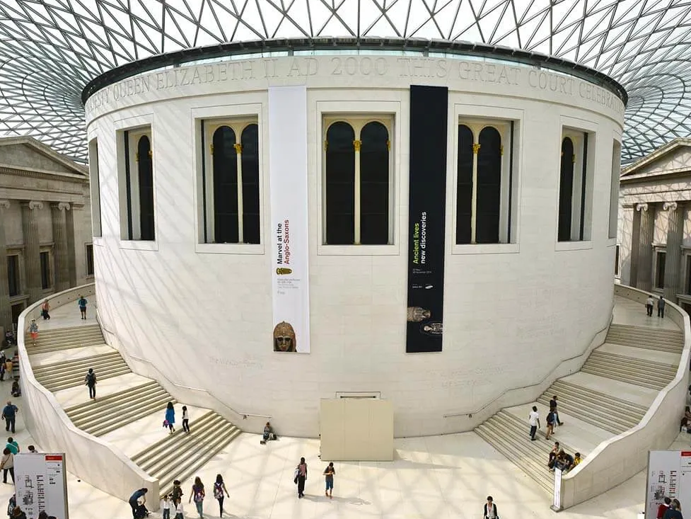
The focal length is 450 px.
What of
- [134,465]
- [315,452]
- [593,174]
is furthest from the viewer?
[593,174]

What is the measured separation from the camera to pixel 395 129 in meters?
18.2

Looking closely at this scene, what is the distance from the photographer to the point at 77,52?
31714mm

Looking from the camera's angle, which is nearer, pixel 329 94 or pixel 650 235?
pixel 329 94

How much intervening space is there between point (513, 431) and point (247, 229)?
557 inches

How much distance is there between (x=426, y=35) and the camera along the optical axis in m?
26.5

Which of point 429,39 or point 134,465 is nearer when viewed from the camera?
point 134,465

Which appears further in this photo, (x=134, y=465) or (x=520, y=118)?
(x=520, y=118)

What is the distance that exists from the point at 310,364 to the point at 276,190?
740 centimetres

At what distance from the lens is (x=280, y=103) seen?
17934 millimetres

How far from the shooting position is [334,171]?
62.8 feet

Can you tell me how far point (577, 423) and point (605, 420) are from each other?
106cm

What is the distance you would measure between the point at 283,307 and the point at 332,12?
55.6 ft

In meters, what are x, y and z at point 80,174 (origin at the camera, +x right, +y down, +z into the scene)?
(-24.48, -7.85, 41.68)

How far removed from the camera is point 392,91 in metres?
17.9

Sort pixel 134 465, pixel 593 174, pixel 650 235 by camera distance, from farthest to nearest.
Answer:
pixel 650 235
pixel 593 174
pixel 134 465

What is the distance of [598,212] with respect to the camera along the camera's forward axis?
906 inches

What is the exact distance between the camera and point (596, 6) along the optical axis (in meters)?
26.6

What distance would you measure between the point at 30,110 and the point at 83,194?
1042cm

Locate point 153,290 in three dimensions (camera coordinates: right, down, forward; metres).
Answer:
(-8.95, 1.46, 20.96)

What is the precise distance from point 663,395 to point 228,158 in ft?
66.9

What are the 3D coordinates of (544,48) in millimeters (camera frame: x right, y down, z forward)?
(12953, -13674, 28887)

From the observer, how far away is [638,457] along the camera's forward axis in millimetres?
15999
